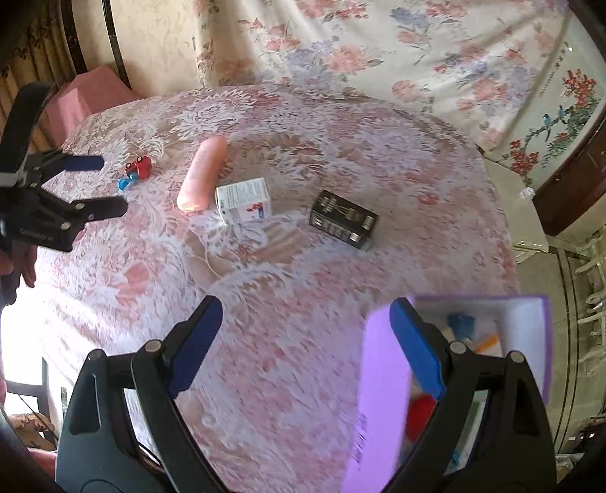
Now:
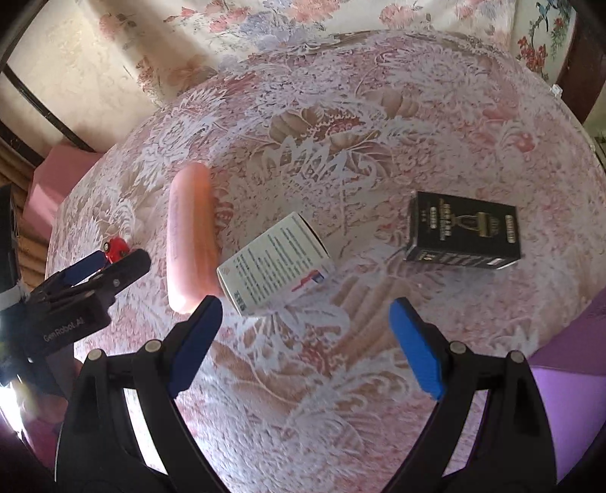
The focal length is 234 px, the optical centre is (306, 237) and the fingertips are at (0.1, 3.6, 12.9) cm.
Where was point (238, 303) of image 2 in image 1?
[220, 204]
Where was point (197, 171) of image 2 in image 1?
[220, 143]
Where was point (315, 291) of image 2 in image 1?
[257, 221]
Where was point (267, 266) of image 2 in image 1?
[241, 194]
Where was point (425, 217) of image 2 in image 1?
[320, 199]
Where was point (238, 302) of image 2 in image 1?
[220, 204]
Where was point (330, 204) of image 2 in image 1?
[282, 186]
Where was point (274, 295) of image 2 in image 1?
[238, 207]
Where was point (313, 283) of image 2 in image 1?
[258, 214]
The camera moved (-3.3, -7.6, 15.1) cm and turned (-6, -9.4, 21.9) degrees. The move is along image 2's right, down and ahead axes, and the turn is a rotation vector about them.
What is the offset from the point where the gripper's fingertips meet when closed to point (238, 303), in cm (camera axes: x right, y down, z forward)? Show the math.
Match in image 1: (220, 204)
Lens distortion: small
With the camera's turn undone = (220, 204) rotated by (6, 9.4, -21.9) degrees = (250, 208)
Disparity in y = 208 - 303 = -95 px
Pixels from centre = 208 - 237 = -29 px
Depth = (focal length · move down - pixels from centre · move ahead) / disparity = (234 · (-7.6) - (-29) · 15.1) / (-95) = (-1778.4 - (-437.9)) / (-95) = -1340.5 / (-95) = 14.1 cm
Right of the camera ≈ -4.4 cm
Down from the camera ≈ 4.3 cm
Offset = (right, down, depth) - fingertips = (-4.4, 4.3, 14.1) - (0.1, 3.6, 12.9) = (-4.5, 0.7, 1.2) cm
Between the fingers? maybe
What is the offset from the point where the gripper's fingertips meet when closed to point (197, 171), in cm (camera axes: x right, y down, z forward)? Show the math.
Match in image 1: (220, 143)
Lens distortion: too large to triangulate
Depth by eye ≈ 20.3 cm
Right of the camera ≈ -10.6 cm
Down from the camera ≈ -6.4 cm
Offset = (right, down, depth) - fingertips = (-10.6, -6.4, 20.3) - (0.1, 3.6, 12.9) = (-10.7, -10.0, 7.4) cm
Between the fingers? no
